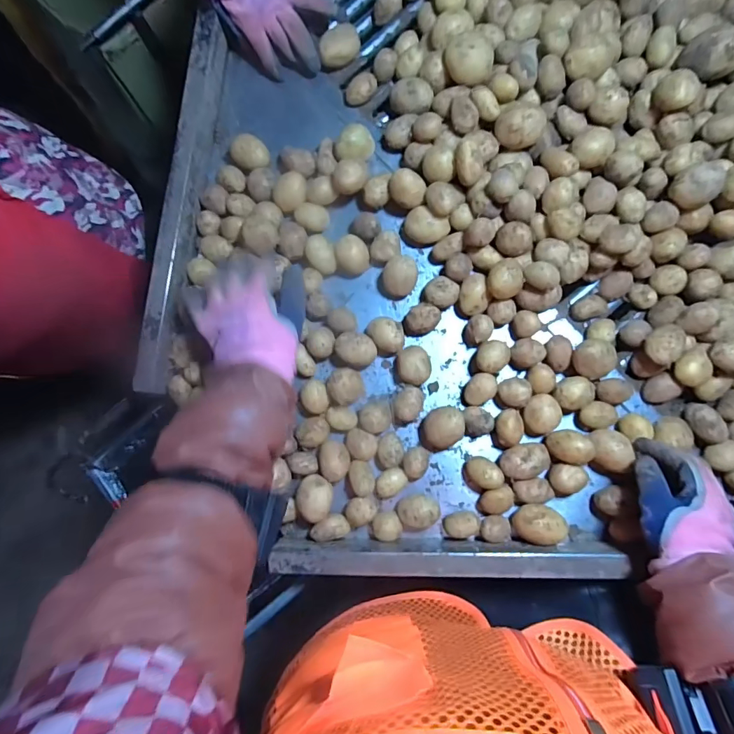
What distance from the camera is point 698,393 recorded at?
0.50m

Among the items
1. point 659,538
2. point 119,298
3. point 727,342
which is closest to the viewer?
point 659,538

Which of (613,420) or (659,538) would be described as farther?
(613,420)

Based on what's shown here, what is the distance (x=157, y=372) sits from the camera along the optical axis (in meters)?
0.54

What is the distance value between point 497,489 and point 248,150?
20.41 inches

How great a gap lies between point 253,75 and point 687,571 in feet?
2.50

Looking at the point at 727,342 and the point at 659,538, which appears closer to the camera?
the point at 659,538

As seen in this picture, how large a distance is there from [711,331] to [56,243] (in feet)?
2.56

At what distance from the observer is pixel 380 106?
59.1cm

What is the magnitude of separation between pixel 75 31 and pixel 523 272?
0.84 meters

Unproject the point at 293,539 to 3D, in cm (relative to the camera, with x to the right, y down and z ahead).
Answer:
(-8.8, 20.6, 52.3)

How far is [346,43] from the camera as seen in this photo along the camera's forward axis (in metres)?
0.56

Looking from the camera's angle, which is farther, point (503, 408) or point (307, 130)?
point (307, 130)

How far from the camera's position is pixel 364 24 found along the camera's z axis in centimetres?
60.1

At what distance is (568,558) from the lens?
1.494ft

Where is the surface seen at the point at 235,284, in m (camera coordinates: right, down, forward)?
(-0.141, -0.089, 0.471)

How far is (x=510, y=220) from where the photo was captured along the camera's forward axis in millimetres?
509

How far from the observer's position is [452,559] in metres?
0.47

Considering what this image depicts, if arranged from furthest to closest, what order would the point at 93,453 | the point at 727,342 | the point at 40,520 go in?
the point at 40,520 → the point at 93,453 → the point at 727,342

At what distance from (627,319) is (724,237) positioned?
12.8cm

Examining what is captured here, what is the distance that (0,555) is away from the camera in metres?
1.20

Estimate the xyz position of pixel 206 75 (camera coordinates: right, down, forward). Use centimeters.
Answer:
(-20.9, -37.9, 57.0)

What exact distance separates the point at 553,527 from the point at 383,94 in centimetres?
57.7
